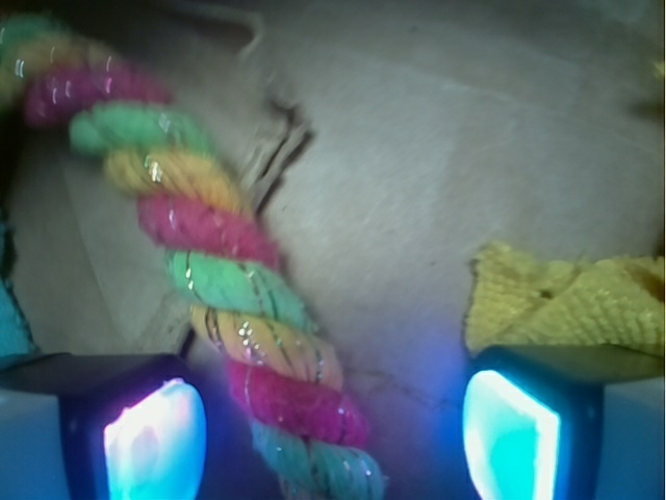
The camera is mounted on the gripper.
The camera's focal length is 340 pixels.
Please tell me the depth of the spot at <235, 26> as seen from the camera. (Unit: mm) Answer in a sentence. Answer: The spot at <235, 26> sits about 71 mm away.
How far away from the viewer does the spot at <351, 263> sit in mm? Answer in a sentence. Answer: I'd say 65 mm.
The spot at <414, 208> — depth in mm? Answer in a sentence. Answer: The depth is 65 mm.
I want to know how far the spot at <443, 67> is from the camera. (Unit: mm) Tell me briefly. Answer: Approximately 67 mm.
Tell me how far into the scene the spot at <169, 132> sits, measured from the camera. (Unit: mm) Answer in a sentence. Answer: That's 54 mm.
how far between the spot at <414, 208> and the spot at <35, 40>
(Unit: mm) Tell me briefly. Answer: Approximately 73 mm.
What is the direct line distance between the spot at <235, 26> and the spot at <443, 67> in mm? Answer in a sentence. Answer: I'd say 45 mm.
